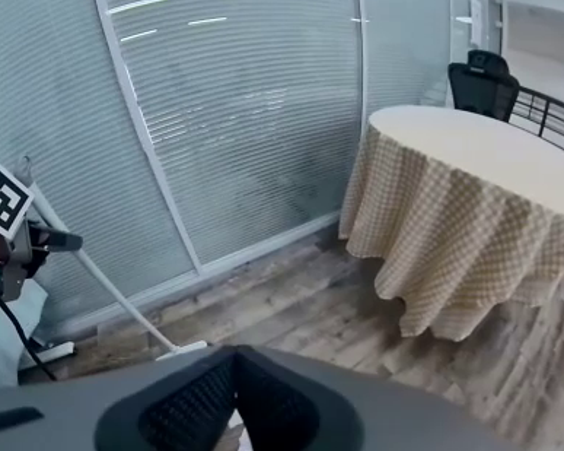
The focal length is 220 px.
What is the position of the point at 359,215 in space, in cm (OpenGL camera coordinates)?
(28.4, 3.8, -81.2)

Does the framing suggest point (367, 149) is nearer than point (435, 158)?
No

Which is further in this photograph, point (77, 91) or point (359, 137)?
point (359, 137)

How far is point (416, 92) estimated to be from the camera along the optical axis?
133.1 cm

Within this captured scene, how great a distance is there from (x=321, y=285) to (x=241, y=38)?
1149 mm

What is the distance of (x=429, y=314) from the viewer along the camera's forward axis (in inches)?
23.91

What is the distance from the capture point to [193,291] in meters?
1.107

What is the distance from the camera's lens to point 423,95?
1.385 meters

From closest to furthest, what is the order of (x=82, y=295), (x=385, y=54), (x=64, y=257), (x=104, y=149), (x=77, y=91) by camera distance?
(x=77, y=91) < (x=104, y=149) < (x=64, y=257) < (x=82, y=295) < (x=385, y=54)

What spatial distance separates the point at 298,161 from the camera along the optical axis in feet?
3.701

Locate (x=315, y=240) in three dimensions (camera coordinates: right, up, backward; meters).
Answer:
(0.212, -0.091, -1.401)

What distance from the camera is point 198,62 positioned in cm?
65.9

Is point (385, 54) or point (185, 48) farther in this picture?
point (385, 54)

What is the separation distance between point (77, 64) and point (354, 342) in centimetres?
146.4

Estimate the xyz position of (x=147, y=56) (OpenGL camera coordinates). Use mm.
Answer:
(-422, 585, -556)

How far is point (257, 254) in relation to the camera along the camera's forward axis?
4.217 ft

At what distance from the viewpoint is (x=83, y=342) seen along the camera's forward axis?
31.57 inches

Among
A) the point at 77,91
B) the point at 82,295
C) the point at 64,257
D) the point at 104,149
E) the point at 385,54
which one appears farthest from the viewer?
the point at 385,54

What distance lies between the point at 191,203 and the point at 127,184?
289 millimetres

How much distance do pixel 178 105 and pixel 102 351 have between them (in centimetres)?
120.6

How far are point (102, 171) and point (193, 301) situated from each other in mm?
766

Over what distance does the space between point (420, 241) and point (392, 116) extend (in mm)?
536

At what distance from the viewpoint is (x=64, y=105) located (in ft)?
1.547
